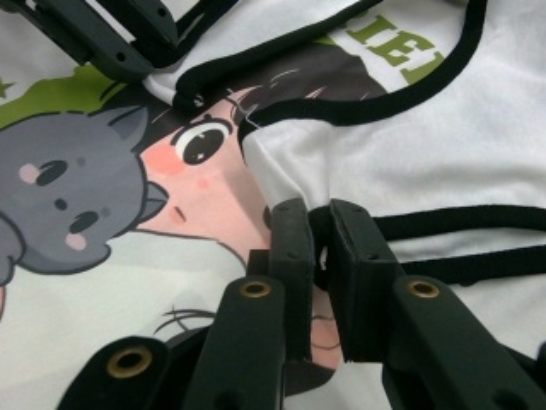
Point (468, 41) lies at roughly 0.17 m from the camera.
The depth of point (58, 344) exceeds that of point (229, 296) by 0.05 m.
Between point (203, 38) and point (386, 351), the one more in the foreground is point (386, 351).
Point (487, 251) has a depth from the camera of 0.11 m.
